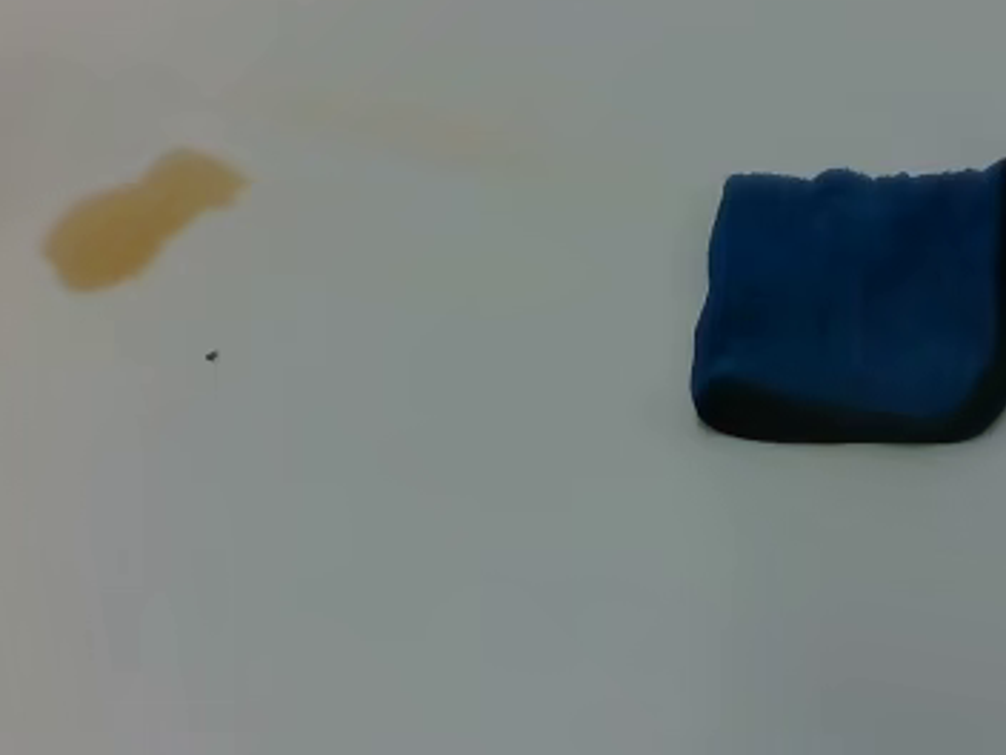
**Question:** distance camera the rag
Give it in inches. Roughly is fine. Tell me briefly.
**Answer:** The distance between the lens and the rag is 23 inches.

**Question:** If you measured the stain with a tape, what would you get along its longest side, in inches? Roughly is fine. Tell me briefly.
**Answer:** The longest side of the stain is approximately 3 inches.

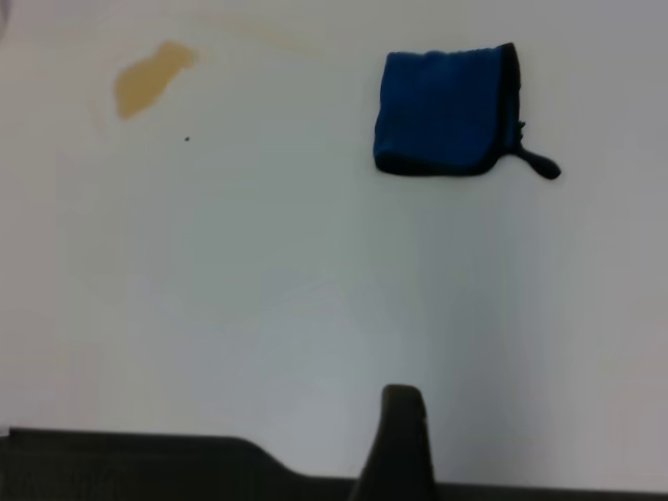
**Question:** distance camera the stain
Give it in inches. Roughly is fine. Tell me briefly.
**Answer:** The distance between the lens and the stain is 23 inches.

